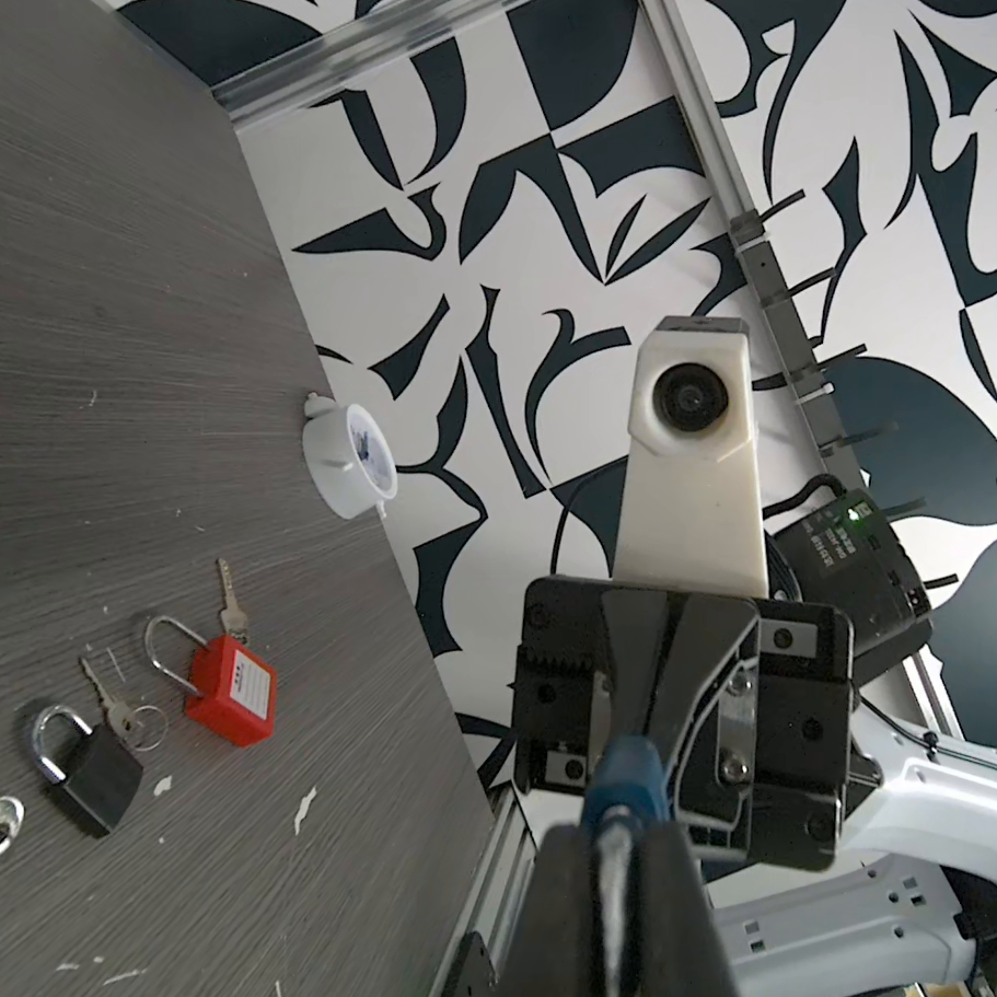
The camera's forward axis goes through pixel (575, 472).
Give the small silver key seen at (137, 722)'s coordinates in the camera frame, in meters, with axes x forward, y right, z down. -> (0.340, -0.217, 0.118)
